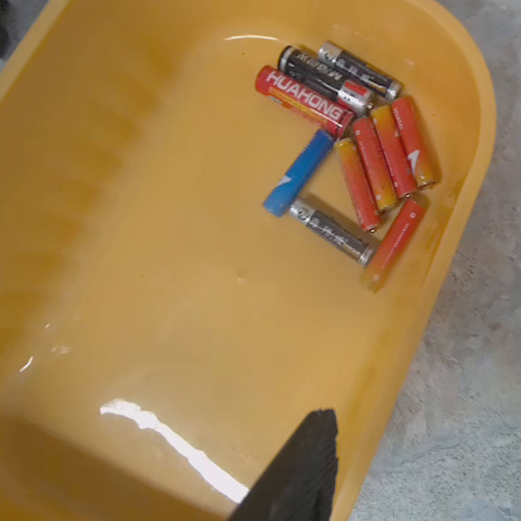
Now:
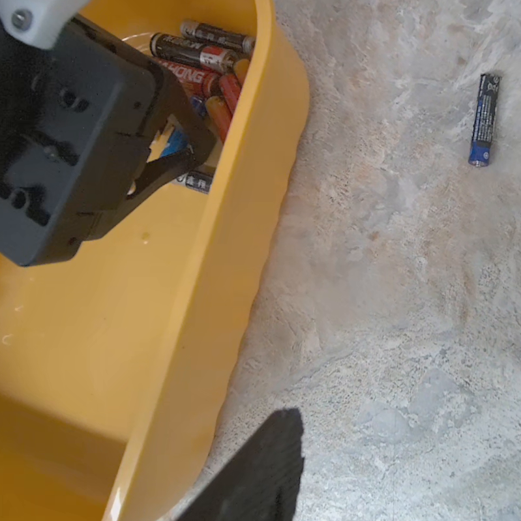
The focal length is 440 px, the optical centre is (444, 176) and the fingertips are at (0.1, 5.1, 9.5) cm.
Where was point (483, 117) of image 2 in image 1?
out of view
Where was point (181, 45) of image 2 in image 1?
[317, 70]
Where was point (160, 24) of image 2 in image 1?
[293, 35]
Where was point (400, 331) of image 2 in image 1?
[510, 430]
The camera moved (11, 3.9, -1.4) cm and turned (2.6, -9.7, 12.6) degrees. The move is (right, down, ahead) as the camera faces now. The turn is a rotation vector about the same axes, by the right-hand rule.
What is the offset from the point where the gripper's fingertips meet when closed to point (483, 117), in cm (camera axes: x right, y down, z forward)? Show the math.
Same point in image 1: out of view, so can't triangulate
Depth ≈ 21.1 cm
Right of the camera = (x - centre x) × depth / focal length = (483 - 444) × 21.1 / 440 = 1.9 cm
Down from the camera = (y - centre y) × depth / focal length = (117 - 176) × 21.1 / 440 = -2.8 cm
From the fingertips = (right, down, depth) - fingertips = (1.9, -2.8, 21.1) - (0.1, 5.1, 9.5) = (1.8, -7.9, 11.6) cm
Between the fingers? no
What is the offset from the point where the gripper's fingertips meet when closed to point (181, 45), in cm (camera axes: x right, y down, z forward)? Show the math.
Same point in image 1: (317, 70)
Lens distortion: small
Without the rotation = (317, 70) rotated by (-2.6, 9.7, -12.6) degrees = (378, 115)
Shift in x = 378 - 181 = 197 px
Pixels from centre = 378 - 444 = -66 px
Depth = (focal length × move right - pixels from centre × move ahead) / shift = (440 × 11 - (-66) × (-1.4)) / 197 = (4840 - 92.4) / 197 = 4747.6 / 197 = 24.1 cm
Right of the camera ≈ -14.4 cm
Down from the camera ≈ -6.7 cm
From the fingertips = (right, down, depth) - fingertips = (-14.4, -6.7, 24.1) - (0.1, 5.1, 9.5) = (-14.5, -11.8, 14.6) cm
Between the fingers? no
